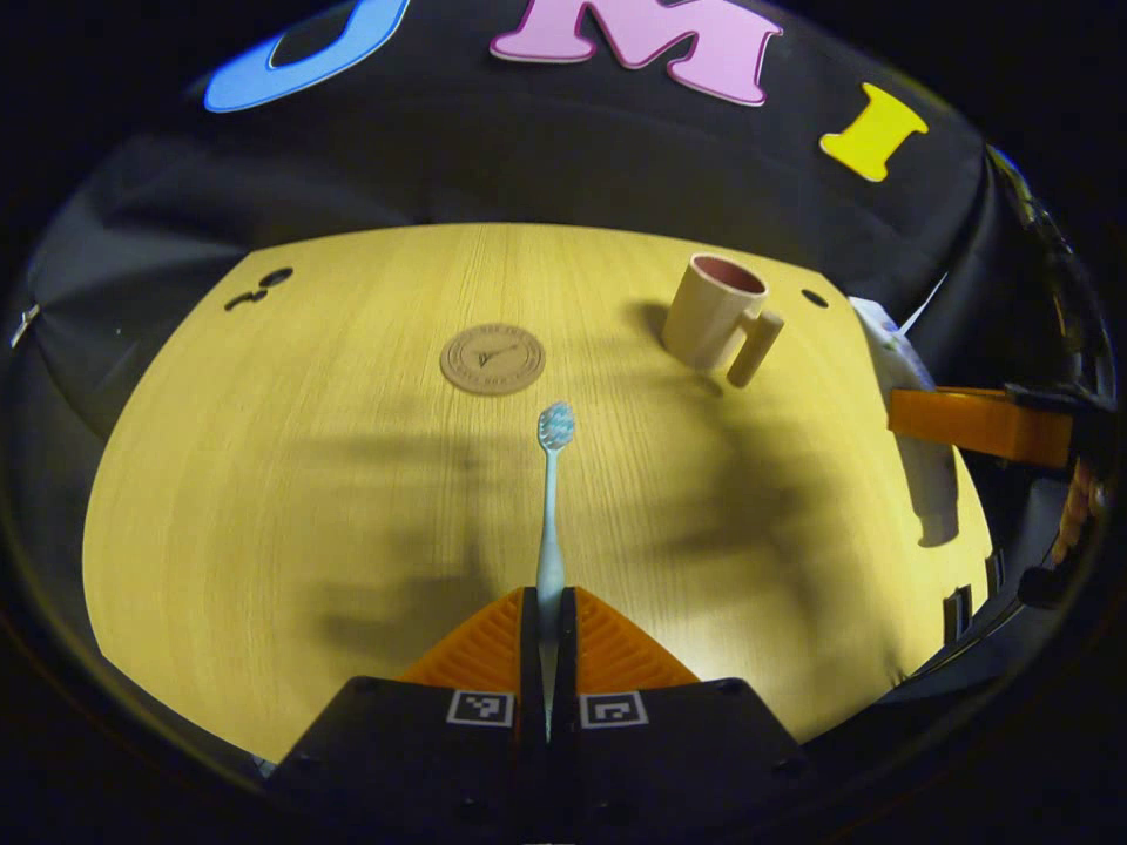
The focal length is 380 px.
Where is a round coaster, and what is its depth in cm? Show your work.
Location: (493, 353)
Edges: (440, 359), (544, 359)
Size in pixels = 544 - 440 = 104 px
Physical size ~ 9.1 cm
Distance = focal length * physical size / size in pixels = 380 * 9.1 / 104 = 33.2 cm
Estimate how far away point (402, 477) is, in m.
0.240
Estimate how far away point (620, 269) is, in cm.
44.6
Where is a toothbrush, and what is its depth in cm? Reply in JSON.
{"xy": [551, 588], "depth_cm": 13.4}
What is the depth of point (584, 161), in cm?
39.3
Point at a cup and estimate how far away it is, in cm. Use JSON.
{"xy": [719, 318], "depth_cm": 28.1}
